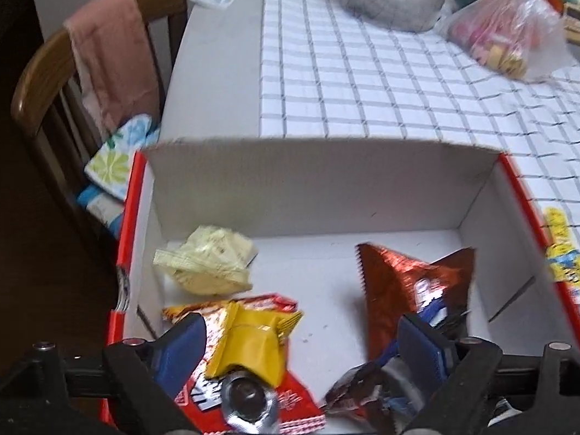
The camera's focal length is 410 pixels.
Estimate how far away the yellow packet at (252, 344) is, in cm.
25.7
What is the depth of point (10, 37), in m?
1.912
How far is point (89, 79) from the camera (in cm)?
60.4
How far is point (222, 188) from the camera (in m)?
0.300
